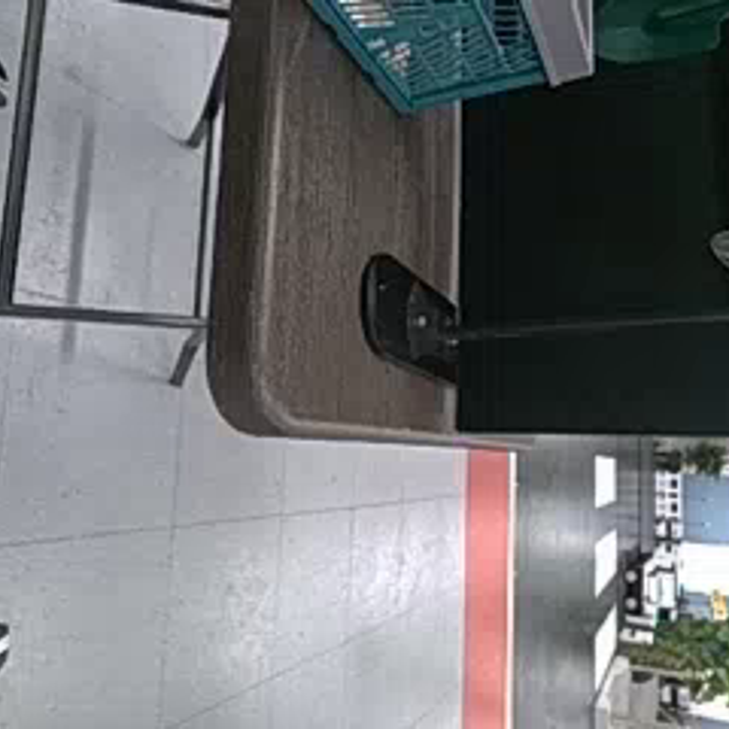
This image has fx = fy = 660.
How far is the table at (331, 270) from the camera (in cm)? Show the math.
Real size ~ 25.3 cm
Edges: (328, 437), (336, 45)
Size in pixels = sqrt((336 - 328)**2 + (437 - 45)**2) = 392 px
Distance = focal length * real size / size in pixels = 660 * 25.3 / 392 = 42.6 cm
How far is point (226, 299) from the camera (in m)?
0.357
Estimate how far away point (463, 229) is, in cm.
61.6
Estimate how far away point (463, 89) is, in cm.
46.1
